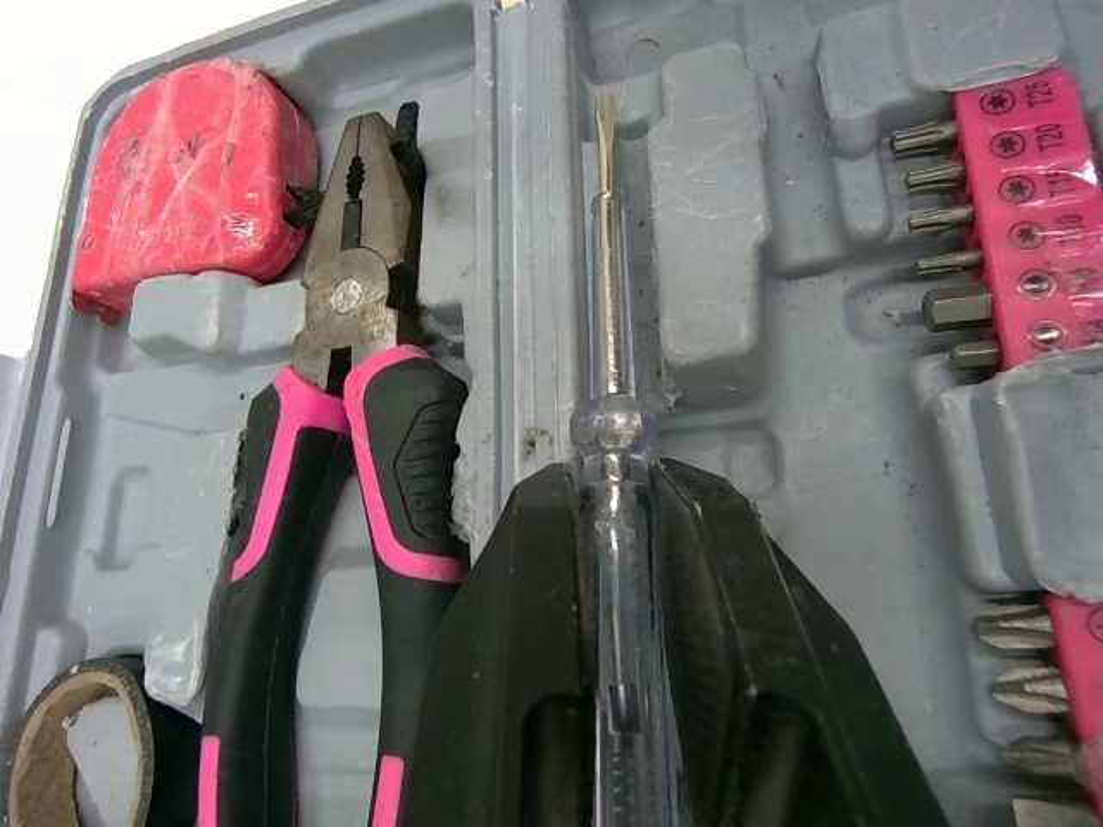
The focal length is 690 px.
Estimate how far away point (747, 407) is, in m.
0.12
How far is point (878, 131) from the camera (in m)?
0.11
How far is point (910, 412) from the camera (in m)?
0.11
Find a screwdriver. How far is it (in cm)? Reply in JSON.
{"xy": [607, 259], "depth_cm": 11.5}
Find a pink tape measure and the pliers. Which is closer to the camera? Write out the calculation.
Pink tape measure: pixel (181, 192), depth ≈ 15.6 cm
Pliers: pixel (347, 347), depth ≈ 13.3 cm
Depths: 13.3 < 15.6
Closer to the camera: pliers
